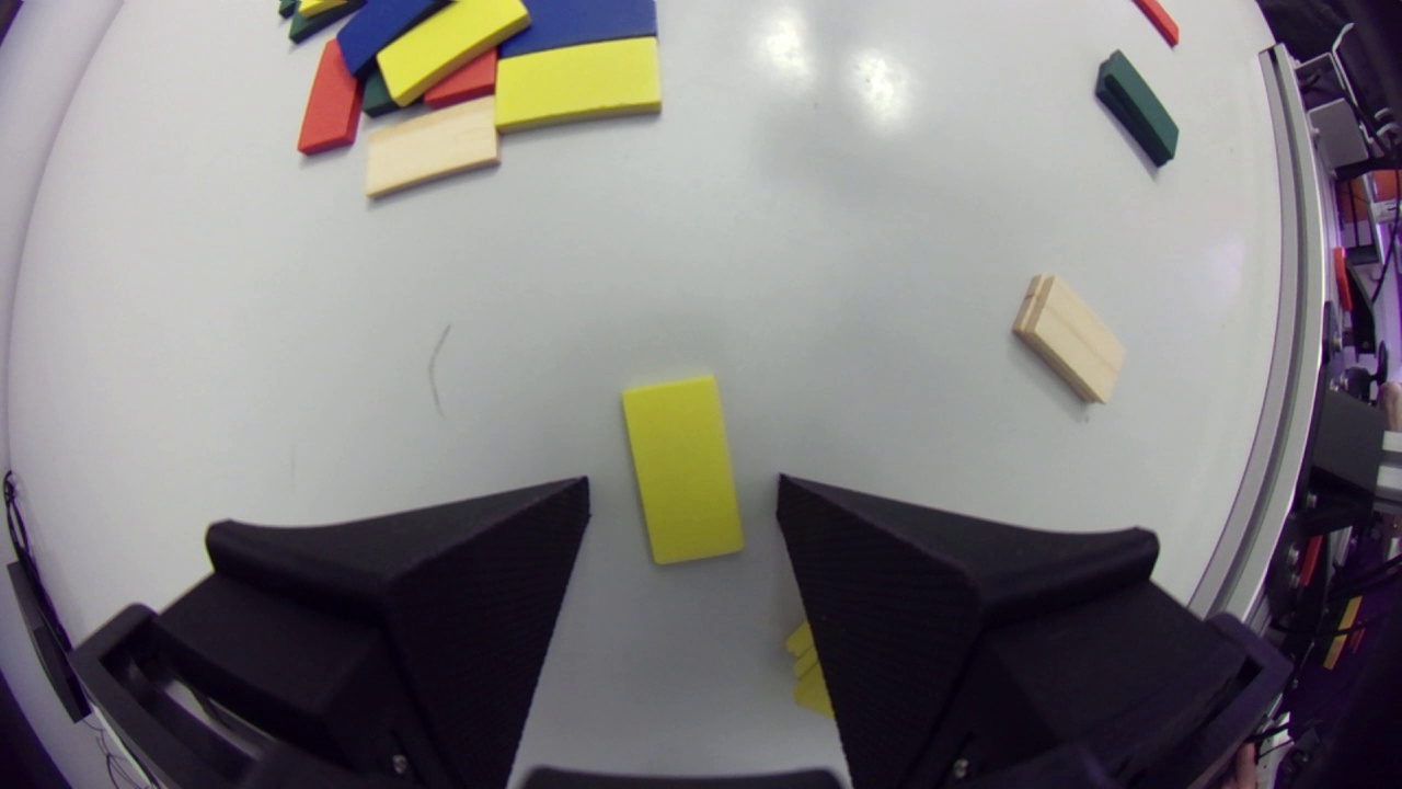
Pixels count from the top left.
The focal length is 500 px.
Find a loose yellow brick. Give the pixel, then the depth in mm. Don't guess: give "not visible" if it isn't shown. Answer: column 680, row 468, 111 millimeters
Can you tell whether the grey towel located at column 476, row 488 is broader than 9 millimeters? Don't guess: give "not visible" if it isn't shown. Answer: not visible
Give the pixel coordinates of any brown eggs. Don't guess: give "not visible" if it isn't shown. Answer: not visible
